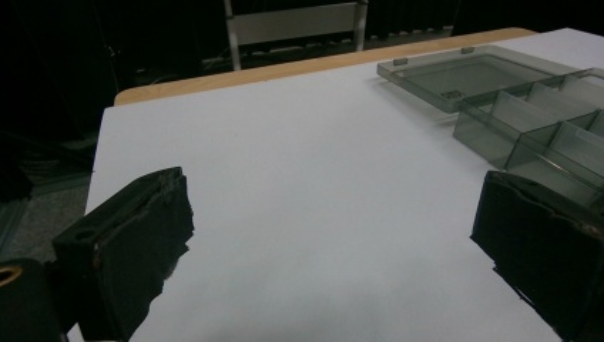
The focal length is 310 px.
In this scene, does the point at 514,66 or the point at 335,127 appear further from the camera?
the point at 514,66

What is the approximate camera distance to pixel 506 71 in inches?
16.48

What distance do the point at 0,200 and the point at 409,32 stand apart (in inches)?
101.99

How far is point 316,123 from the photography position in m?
0.335

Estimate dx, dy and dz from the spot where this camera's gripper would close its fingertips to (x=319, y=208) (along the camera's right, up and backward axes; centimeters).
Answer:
(0.4, -2.2, -12.7)

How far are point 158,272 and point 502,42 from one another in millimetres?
643

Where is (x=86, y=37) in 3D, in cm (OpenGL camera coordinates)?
(-82.6, 51.2, -117.2)

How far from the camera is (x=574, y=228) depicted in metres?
0.066

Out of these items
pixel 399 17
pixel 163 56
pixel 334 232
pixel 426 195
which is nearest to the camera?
pixel 334 232

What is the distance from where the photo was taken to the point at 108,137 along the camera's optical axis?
0.320 m

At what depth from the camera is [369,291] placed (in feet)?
0.620

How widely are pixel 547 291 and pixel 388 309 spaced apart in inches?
4.67

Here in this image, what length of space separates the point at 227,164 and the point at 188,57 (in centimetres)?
148.0

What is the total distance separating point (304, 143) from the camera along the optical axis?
1.011 feet

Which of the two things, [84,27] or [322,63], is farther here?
[84,27]

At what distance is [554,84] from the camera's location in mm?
332

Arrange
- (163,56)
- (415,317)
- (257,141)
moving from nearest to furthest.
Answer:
(415,317) → (257,141) → (163,56)

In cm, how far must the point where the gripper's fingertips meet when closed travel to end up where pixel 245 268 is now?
11.5

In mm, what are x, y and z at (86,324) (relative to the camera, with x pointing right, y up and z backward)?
(-43, -30, -60)

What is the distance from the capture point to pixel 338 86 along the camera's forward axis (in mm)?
403

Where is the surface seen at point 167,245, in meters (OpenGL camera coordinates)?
(-0.034, -0.019, -0.078)

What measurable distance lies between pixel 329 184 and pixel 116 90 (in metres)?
1.380

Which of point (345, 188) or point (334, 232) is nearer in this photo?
point (334, 232)

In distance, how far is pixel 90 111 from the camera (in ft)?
4.336

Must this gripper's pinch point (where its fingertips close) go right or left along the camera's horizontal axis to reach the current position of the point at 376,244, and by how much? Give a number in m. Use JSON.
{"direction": "right", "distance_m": 0.042}

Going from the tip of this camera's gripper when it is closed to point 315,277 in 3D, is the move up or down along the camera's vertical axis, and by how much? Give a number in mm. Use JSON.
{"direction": "down", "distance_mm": 60}

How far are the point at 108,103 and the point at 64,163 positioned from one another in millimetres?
313
